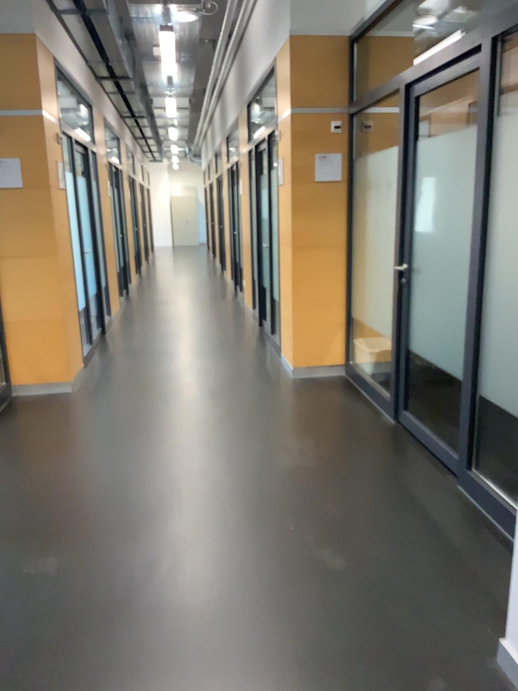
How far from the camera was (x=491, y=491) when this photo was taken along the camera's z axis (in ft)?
8.77

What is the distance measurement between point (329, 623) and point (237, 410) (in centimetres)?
223

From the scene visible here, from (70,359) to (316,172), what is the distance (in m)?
2.44

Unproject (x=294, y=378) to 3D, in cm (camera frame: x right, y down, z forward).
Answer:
(28, 29, 486)

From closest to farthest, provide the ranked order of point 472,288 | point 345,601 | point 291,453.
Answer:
point 345,601
point 472,288
point 291,453

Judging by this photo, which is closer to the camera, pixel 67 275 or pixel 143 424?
pixel 143 424

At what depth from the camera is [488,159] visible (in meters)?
2.50

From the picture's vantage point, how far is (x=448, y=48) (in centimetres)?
278

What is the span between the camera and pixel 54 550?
97.0 inches

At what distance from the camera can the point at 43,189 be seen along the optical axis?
4.43 metres

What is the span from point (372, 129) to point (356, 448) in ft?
7.48

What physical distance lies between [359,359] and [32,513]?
118 inches

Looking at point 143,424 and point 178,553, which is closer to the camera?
point 178,553

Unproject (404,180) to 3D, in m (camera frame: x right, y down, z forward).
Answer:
(0.86, -0.97, 3.47)

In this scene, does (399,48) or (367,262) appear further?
(367,262)

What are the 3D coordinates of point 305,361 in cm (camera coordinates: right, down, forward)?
(38, 16, 495)

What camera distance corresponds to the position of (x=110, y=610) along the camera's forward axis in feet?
6.82

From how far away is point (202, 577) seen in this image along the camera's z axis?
2.26 meters

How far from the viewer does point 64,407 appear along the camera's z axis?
4293mm

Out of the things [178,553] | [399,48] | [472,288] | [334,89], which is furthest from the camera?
[334,89]

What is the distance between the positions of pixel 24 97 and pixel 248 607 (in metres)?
3.93

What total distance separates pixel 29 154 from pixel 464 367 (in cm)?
345

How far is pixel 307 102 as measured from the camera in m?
4.40
